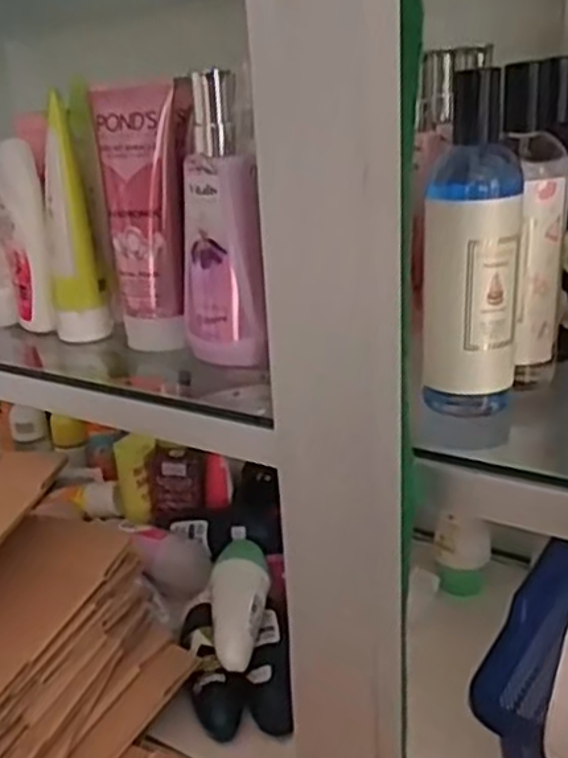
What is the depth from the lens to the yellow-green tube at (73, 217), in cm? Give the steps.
Opposite edges: (49, 93), (100, 341)
Actual span parallel to the image plane ≈ 16.4 cm
Span in the image = √((100 − 49)² + (341 − 93)²) = 253 px
Focal length ≈ 830 px
Depth = focal length × actual span ÷ span in the image = 830 × 16.4 ÷ 253 = 53.8 cm
